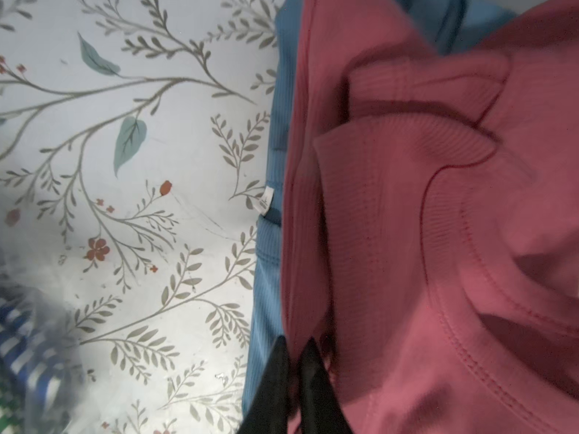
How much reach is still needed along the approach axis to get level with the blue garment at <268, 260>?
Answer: 4.9 centimetres
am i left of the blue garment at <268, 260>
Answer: No
